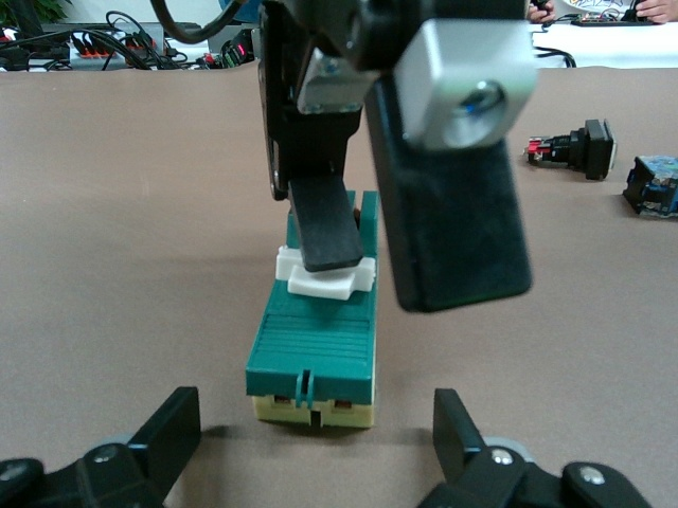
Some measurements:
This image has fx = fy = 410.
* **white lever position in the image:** (325, 280)
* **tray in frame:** no
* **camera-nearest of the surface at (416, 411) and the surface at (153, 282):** the surface at (416, 411)
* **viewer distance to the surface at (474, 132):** 0.081 m
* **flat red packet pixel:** no flat red packet in this image
